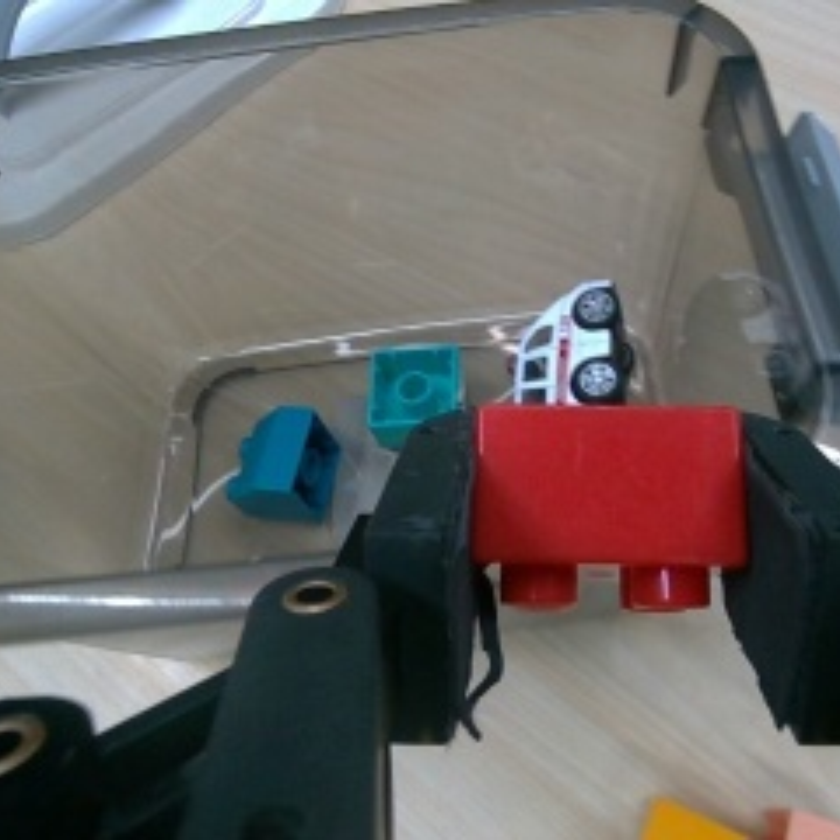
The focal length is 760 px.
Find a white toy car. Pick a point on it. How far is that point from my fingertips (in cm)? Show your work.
Where the fingertips would meet: pixel (594, 463), depth ~ 11.2 cm
White toy car: pixel (575, 358), depth ~ 25.6 cm
Ahead = object depth - fingertip depth = 25.6 - 11.2 = 14.4 cm
Right of the fingertips ~ 0.5 cm
Down from the fingertips ~ -2.7 cm
Straight-line distance = sqrt(ahead**2 + right**2 + down**2) = sqrt(14.4**2 + 0.5**2 + (-2.7)**2) = 14.7 cm
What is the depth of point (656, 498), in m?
0.087
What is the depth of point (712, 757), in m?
0.240
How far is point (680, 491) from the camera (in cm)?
8.7
